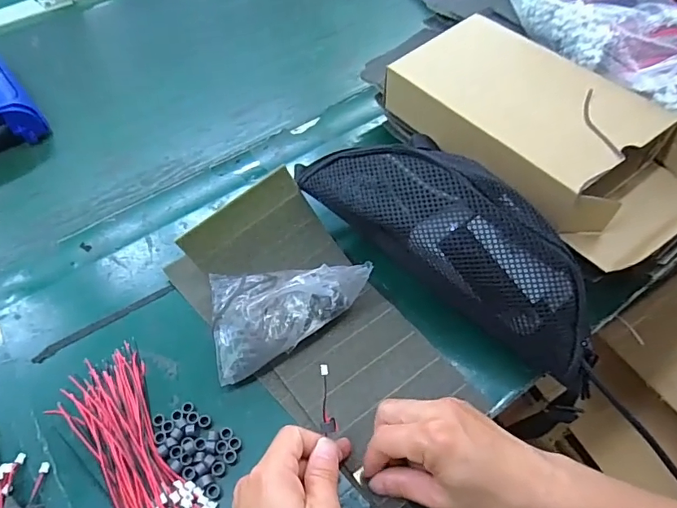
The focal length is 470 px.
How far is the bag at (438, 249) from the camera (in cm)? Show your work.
Endpoints: (342, 149), (574, 418)
True size: about 30.4 cm
Size in pixels = sqrt((574 - 342)^2 + (418 - 149)^2) = 355 px
Distance = focal length * true size / size in pixels = 470 * 30.4 / 355 = 40.2 cm
